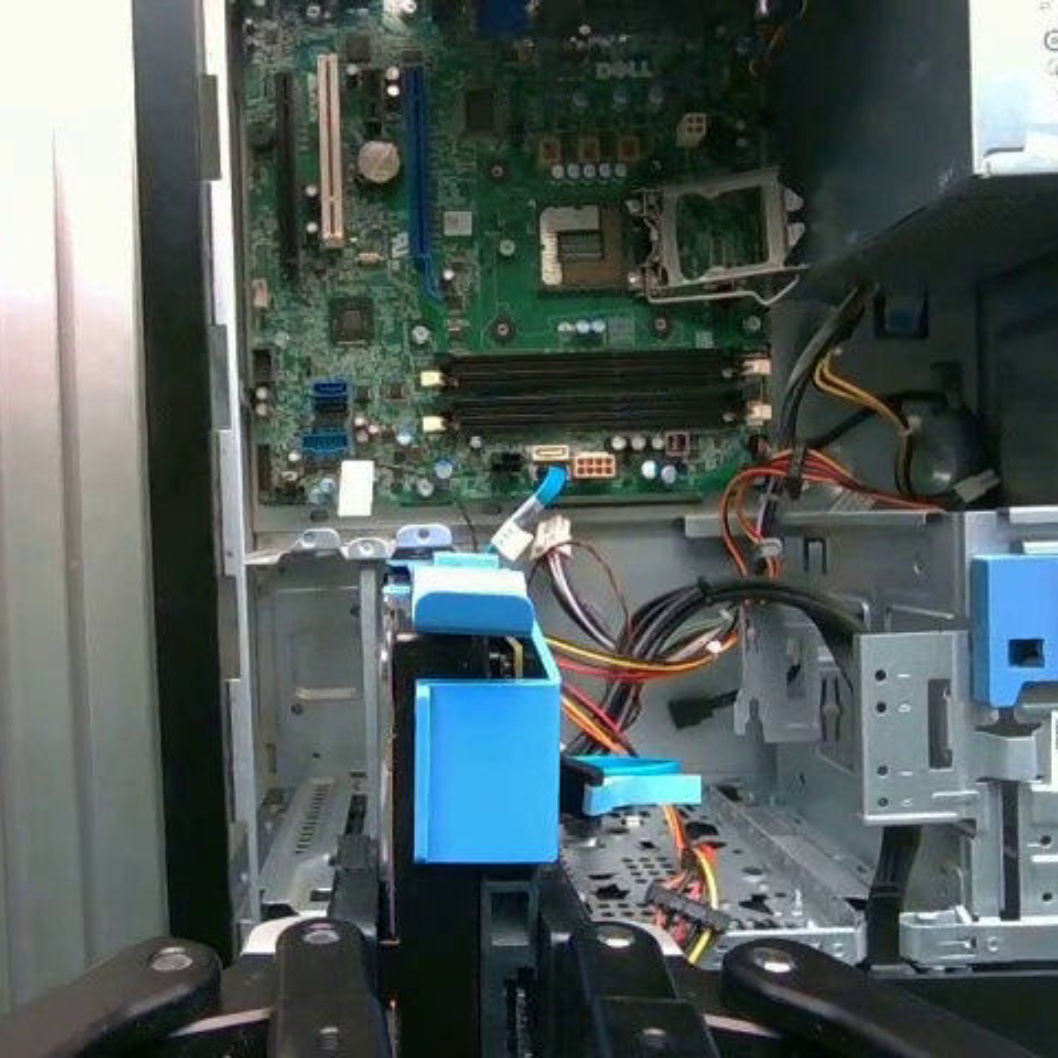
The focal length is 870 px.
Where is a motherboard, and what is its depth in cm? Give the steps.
Pixel: (521, 232)
Opposite edges: (247, 257), (787, 257)
Size in the image = 787 − 247 = 540 px
Actual size ≈ 24.9 cm
Depth = focal length × actual size / size in the image = 870 × 24.9 / 540 = 40.1 cm
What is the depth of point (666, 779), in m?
0.246
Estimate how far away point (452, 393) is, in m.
0.411
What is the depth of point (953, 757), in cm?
27.2
